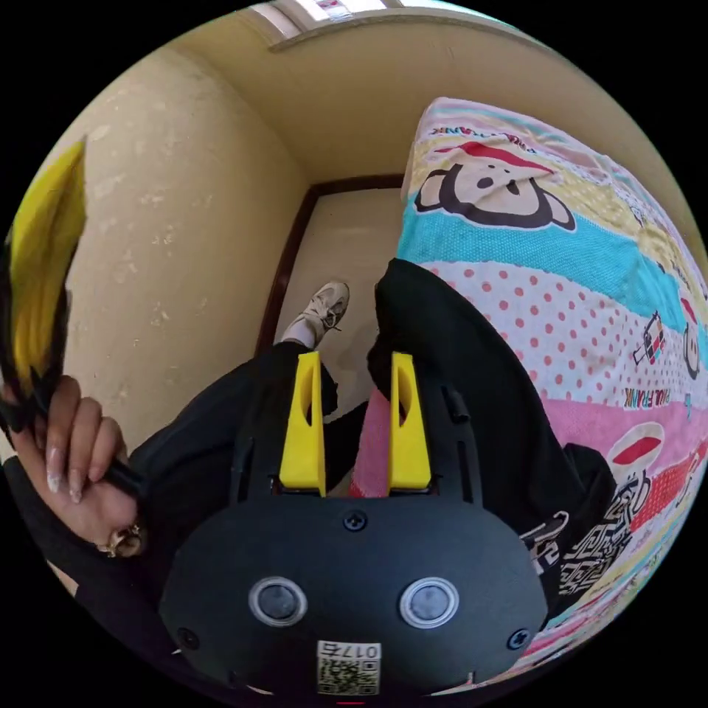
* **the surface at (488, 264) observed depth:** 12 centimetres
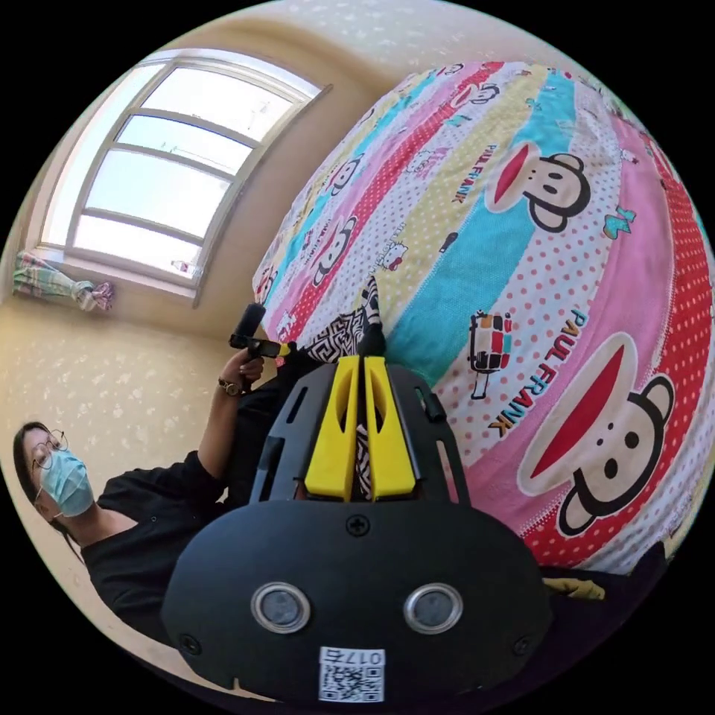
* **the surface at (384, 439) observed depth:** 7 centimetres
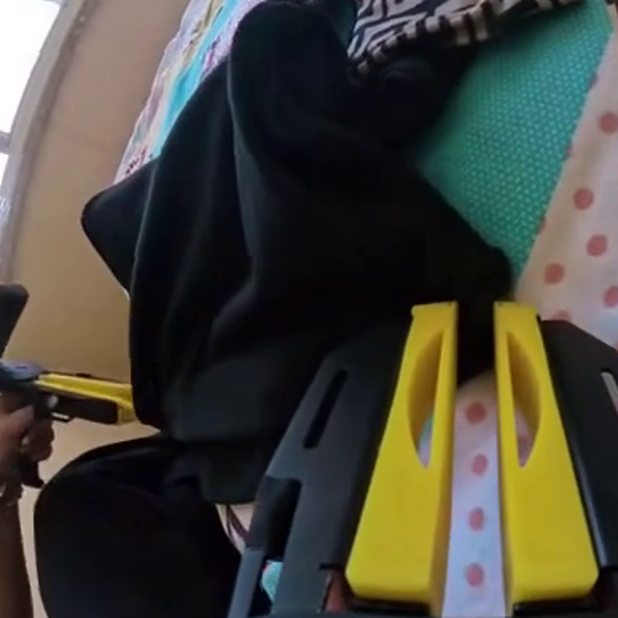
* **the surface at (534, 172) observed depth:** 14 centimetres
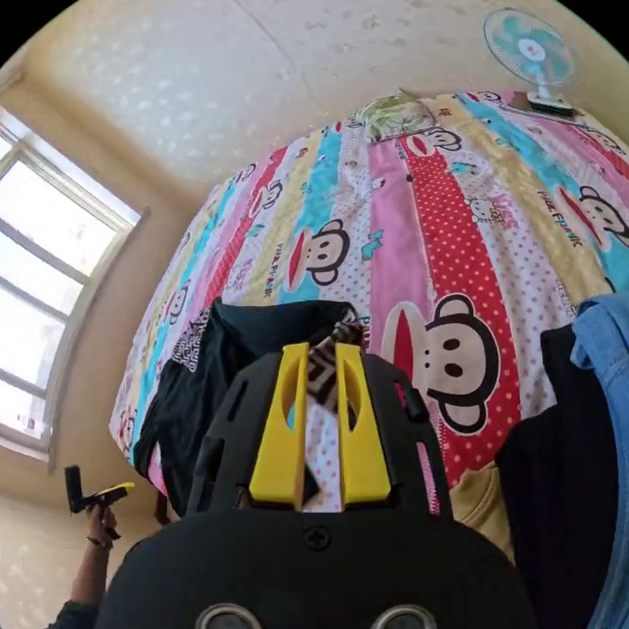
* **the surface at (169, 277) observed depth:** 105 centimetres
